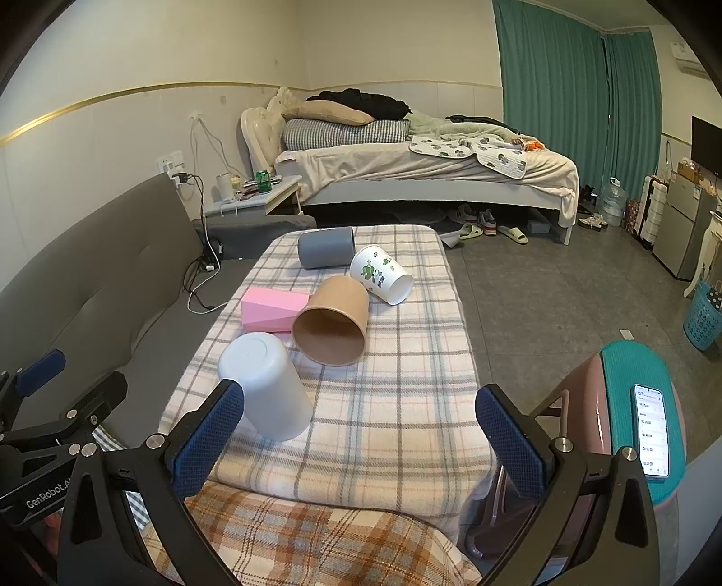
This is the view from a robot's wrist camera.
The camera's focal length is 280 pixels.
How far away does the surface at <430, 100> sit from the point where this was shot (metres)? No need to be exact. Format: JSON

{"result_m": 2.26}

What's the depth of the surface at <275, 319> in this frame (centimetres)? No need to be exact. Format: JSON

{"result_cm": 36}

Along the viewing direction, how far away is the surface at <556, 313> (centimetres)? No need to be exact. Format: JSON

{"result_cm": 104}

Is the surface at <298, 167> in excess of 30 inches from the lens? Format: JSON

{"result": true}

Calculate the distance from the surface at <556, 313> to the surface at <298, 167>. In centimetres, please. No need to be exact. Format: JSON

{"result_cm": 162}

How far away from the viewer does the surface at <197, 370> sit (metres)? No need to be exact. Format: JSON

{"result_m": 0.34}

